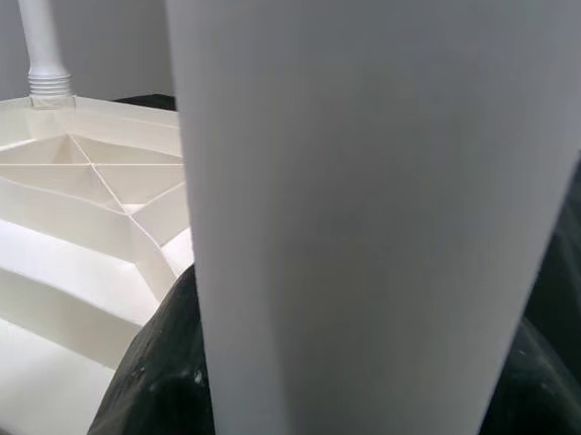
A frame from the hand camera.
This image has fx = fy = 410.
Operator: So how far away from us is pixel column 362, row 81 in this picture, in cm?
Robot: Roughly 4.7 centimeters.
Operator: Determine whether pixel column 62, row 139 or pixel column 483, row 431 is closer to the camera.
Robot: Pixel column 483, row 431.
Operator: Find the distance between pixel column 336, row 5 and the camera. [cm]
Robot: Roughly 4.4 centimeters.
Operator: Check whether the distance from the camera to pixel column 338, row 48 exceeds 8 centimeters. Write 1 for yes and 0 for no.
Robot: 0
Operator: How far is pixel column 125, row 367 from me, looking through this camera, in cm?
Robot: Roughly 6.3 centimeters.
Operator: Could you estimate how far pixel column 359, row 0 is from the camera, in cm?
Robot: Roughly 4.4 centimeters.
